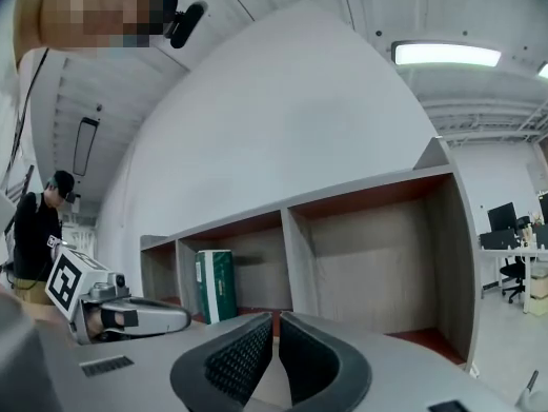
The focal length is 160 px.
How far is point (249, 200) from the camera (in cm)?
44.5
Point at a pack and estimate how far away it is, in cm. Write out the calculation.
Position in the image: (217, 285)
Opposite edges: (199, 287), (235, 283)
Apparent size = sqrt((235 - 199)^2 + (287 - 283)^2) = 36 px
True size: about 7.9 cm
Distance from the camera = focal length * true size / apparent size = 160 * 7.9 / 36 = 35.1 cm
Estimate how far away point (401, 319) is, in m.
0.257
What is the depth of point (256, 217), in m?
0.281
